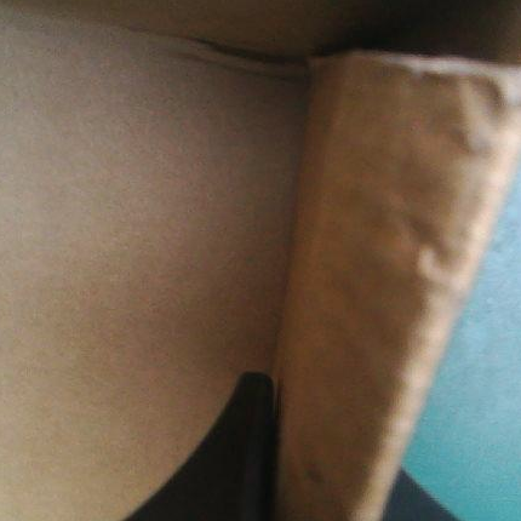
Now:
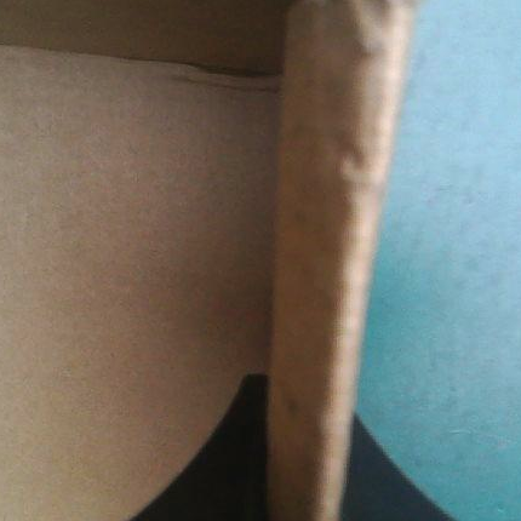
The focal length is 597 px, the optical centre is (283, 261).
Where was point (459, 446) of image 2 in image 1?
out of view
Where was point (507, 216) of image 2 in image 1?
out of view
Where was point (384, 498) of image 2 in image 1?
on the gripper
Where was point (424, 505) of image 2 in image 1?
on the gripper
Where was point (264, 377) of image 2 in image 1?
on the gripper
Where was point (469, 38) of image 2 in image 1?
out of view
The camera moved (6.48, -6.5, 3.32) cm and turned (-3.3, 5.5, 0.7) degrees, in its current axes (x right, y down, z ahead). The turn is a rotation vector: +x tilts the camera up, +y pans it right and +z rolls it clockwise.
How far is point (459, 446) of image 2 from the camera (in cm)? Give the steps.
Same point in image 1: out of view, so can't triangulate
Estimated depth ≈ 17.1 cm
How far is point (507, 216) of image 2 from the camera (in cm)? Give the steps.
Same point in image 1: out of view, so can't triangulate
Estimated depth ≈ 15.7 cm
